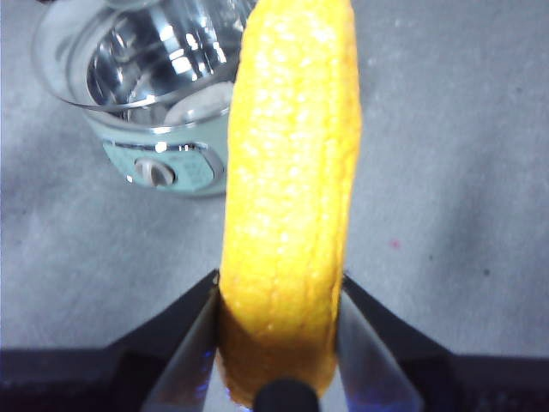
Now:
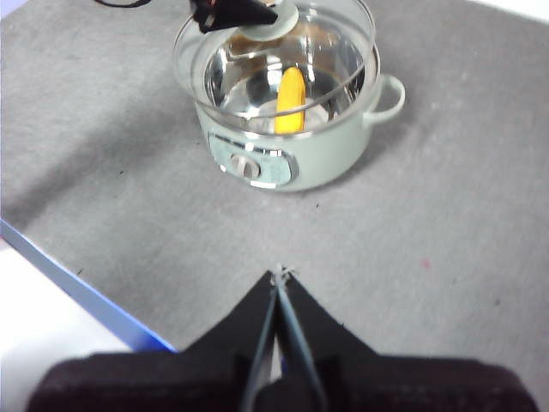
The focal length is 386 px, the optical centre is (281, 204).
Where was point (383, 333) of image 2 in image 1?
hidden
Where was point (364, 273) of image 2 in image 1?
hidden
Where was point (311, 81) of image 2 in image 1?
[223, 62]
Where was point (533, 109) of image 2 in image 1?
[480, 43]
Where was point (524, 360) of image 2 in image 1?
[532, 335]
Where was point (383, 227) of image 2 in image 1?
hidden
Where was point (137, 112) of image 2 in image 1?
[35, 139]
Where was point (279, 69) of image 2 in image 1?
[183, 56]
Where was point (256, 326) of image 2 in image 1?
on the gripper
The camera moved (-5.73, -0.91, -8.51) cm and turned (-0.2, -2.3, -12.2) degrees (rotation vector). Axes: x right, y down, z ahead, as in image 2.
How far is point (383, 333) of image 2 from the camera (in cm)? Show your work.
In image 1: hidden, so can't triangulate
Estimated depth ≈ 45.2 cm
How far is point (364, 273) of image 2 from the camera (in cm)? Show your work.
In image 1: hidden, so can't triangulate
Estimated depth ≈ 48.7 cm
